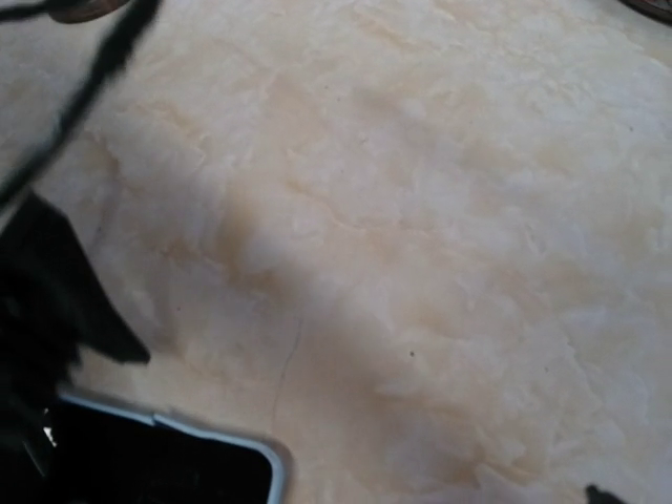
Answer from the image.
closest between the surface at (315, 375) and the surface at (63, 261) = the surface at (63, 261)
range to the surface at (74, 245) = 7.7 inches
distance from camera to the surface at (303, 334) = 9.9 inches
